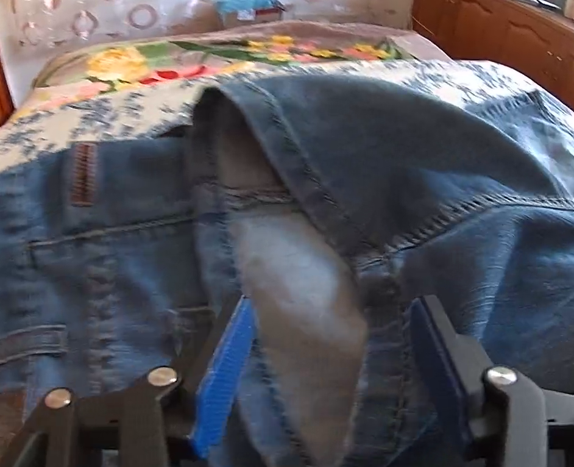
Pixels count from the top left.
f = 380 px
Point x=211, y=187 — depth?
~18.7 centimetres
From this vantage point, how far off is point x=526, y=69?
~125.6 centimetres
Ranking point x=192, y=434 and point x=250, y=155 by distance from the camera, which comes out farther?
point x=250, y=155
Tell me if point x=266, y=441 is farther away than point x=70, y=228. Answer yes or no.
no
Depth estimate for point x=81, y=199, please.
~17.1 centimetres
